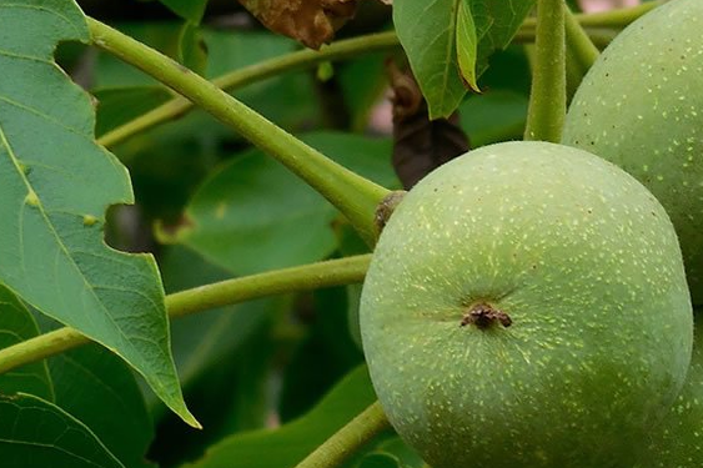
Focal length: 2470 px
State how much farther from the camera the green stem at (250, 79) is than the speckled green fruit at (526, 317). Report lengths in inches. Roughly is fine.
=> approximately 6 in
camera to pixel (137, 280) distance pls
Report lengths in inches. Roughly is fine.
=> approximately 13 in
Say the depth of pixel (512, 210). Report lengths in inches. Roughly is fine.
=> approximately 12 in
